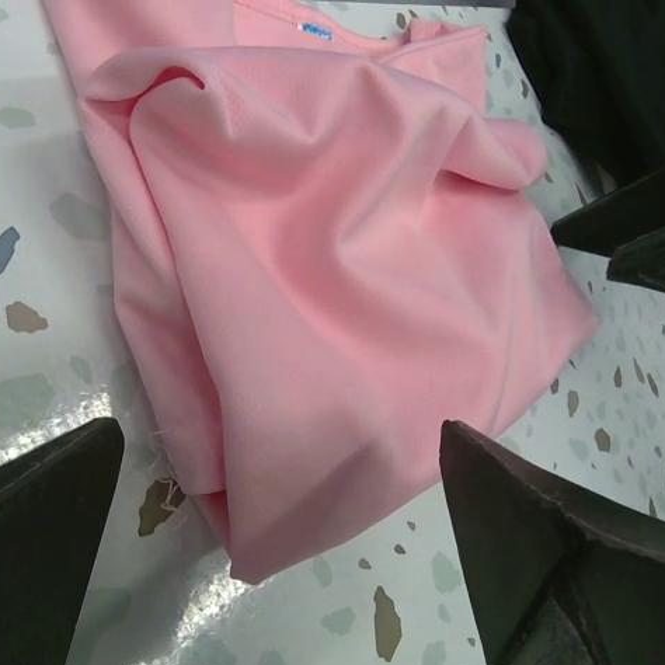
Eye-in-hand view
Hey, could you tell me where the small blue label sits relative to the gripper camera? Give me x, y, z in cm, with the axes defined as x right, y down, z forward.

0.3, -15.1, 26.3

